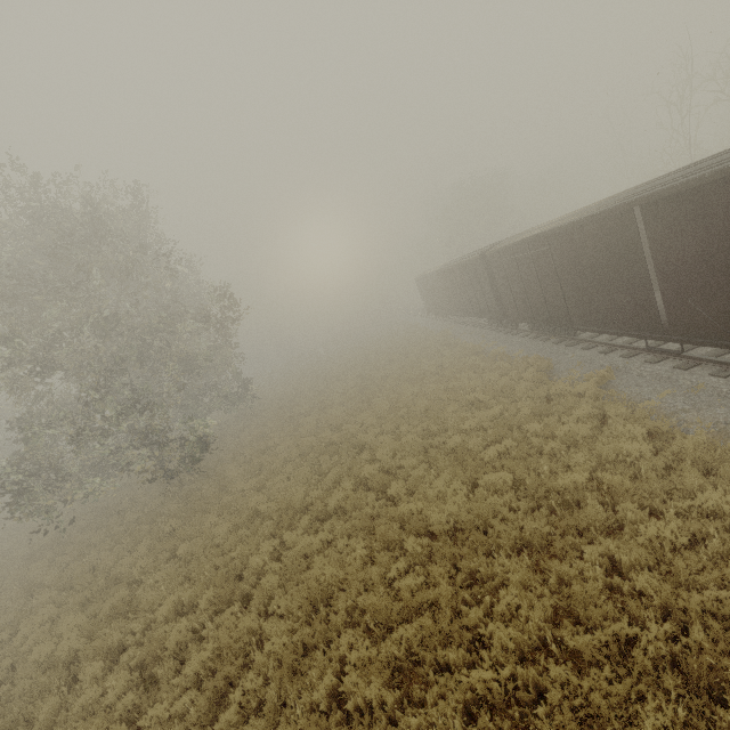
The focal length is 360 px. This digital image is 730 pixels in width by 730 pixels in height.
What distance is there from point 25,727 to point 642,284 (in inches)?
670

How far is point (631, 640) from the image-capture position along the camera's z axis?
512cm

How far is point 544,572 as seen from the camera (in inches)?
259

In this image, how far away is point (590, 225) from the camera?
1048cm

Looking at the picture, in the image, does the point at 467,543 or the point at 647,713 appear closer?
the point at 647,713

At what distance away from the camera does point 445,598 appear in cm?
637

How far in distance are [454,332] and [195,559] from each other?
22.7m

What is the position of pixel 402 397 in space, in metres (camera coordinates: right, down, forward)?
(1.89, 1.65, 18.56)

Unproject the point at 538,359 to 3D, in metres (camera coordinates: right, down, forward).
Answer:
(7.23, -0.21, 15.17)

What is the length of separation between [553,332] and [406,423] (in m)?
7.90

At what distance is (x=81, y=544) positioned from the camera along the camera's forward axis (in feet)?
52.3

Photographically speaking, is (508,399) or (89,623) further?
(508,399)

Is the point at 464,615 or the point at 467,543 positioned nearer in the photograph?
the point at 464,615

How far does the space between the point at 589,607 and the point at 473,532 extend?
2154mm

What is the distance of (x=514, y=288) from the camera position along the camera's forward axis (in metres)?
16.6

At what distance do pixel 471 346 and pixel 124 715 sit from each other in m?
20.2

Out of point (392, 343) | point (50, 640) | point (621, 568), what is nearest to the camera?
point (621, 568)

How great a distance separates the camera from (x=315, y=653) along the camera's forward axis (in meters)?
6.64

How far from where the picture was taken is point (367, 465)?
40.0 feet

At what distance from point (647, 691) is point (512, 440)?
657 centimetres

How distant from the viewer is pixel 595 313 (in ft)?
38.7

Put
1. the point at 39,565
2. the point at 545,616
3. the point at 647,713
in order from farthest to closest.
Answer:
the point at 39,565
the point at 545,616
the point at 647,713
